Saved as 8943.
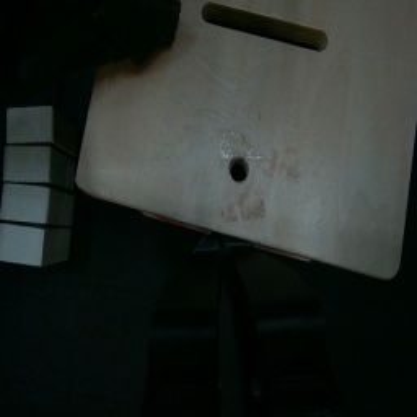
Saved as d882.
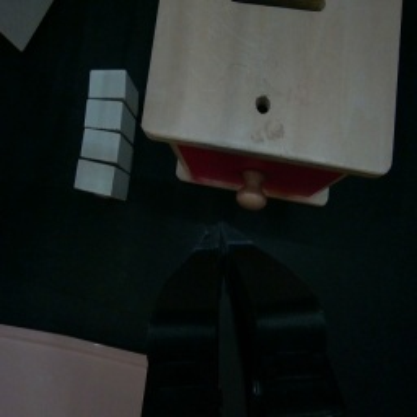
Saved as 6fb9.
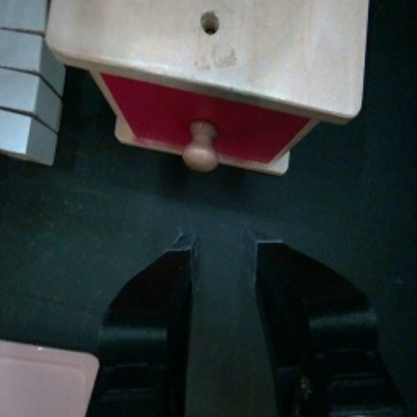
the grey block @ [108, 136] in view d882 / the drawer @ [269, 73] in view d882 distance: 15.9 cm.
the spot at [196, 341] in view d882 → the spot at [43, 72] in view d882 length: 32.7 cm.
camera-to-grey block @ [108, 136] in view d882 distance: 24.4 cm.
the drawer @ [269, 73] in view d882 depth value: 15.6 cm.
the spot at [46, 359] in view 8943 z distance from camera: 21.8 cm.
